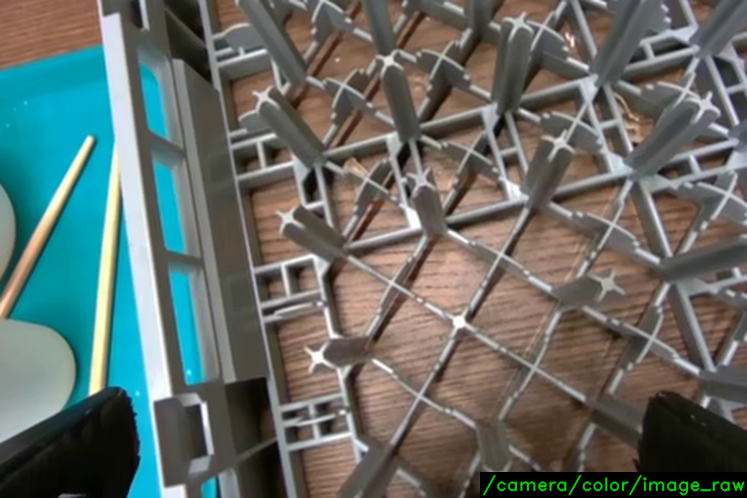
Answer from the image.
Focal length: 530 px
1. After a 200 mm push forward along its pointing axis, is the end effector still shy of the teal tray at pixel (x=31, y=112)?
yes
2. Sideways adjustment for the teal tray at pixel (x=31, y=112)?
left 232 mm
